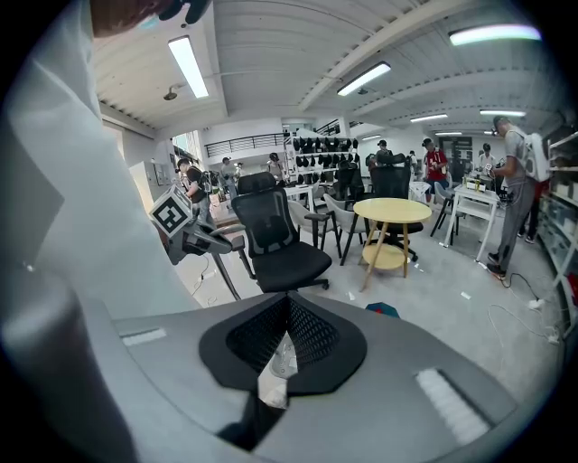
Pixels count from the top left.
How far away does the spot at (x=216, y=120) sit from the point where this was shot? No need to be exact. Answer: 243 cm, roughly.
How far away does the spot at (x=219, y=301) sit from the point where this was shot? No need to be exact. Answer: 117 cm, roughly.
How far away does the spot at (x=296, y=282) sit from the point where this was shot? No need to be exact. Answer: 77 cm, roughly.
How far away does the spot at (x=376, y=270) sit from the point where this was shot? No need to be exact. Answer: 124 cm, roughly.
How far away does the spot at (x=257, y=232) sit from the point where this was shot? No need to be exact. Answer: 115 cm, roughly.
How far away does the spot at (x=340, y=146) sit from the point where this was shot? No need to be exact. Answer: 315 cm, roughly.
